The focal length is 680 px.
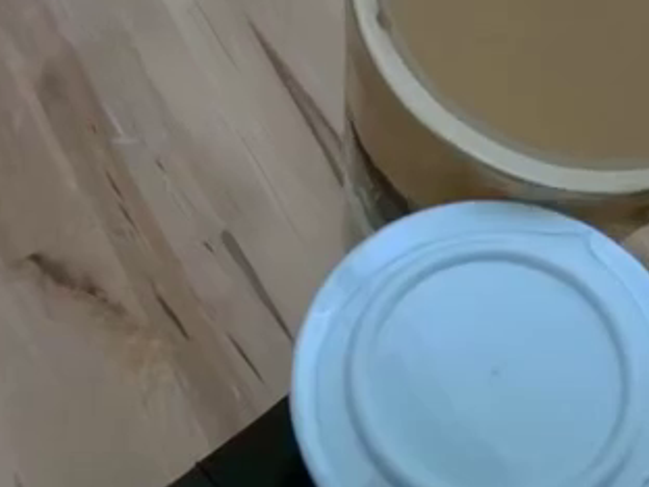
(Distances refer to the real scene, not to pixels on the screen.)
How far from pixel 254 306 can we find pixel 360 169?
0.084m

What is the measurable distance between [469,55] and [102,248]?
0.136 m

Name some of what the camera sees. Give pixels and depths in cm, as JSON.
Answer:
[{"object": "white-lid jar", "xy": [496, 390], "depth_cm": 6.9}, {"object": "tan-lid jar", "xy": [564, 46], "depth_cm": 8.6}]

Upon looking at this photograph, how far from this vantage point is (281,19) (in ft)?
0.699

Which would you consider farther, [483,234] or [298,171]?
[298,171]

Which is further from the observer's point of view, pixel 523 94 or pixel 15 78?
pixel 15 78

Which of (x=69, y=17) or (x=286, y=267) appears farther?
(x=69, y=17)

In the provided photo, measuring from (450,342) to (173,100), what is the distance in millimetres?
155

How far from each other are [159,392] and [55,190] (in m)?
0.064

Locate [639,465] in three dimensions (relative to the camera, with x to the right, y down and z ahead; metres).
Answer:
(0.033, 0.023, 0.065)

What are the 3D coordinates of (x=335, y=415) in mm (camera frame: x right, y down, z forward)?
(1, 18, 71)

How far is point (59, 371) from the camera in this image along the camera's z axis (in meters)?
0.184

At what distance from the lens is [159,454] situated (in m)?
0.177

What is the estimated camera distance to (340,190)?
19.6 centimetres

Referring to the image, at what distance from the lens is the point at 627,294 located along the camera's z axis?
0.235 ft

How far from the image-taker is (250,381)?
0.595ft

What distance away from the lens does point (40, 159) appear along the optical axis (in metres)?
0.202

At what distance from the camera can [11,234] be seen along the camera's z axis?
0.196 m
